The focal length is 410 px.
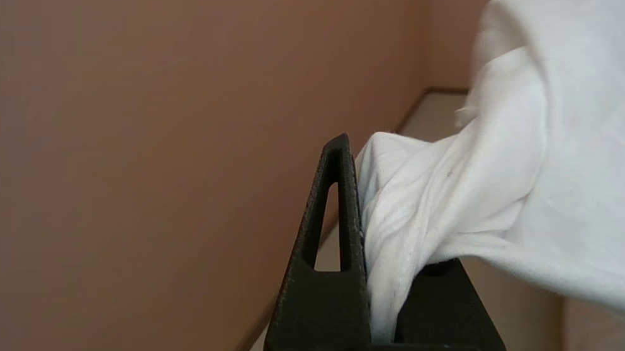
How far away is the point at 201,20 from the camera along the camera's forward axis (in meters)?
0.739

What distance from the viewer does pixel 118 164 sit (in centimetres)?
64.3

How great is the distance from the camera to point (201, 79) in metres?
0.762

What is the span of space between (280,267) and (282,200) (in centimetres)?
18.9

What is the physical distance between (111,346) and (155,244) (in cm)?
17.5

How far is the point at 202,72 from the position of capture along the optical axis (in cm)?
76.2

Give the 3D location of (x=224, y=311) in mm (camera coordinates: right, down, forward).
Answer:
(-195, 305, 933)

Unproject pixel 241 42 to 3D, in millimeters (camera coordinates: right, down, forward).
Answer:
(-144, -275, 841)

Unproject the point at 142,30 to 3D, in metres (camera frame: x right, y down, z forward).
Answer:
(-0.264, -0.227, 0.641)

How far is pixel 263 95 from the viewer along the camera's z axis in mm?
932

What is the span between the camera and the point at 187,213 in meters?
0.788

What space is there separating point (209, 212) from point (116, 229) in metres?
0.207

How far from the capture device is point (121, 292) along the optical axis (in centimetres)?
68.6

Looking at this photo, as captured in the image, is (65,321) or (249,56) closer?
(65,321)

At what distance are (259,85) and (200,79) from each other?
17.9cm

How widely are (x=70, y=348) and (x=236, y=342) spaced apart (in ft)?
1.418

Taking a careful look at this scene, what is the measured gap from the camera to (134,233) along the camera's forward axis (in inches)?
27.11

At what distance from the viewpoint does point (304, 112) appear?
1099mm

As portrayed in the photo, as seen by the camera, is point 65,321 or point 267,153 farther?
point 267,153

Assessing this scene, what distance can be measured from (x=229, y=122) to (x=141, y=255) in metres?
0.308

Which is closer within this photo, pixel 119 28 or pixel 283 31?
pixel 119 28
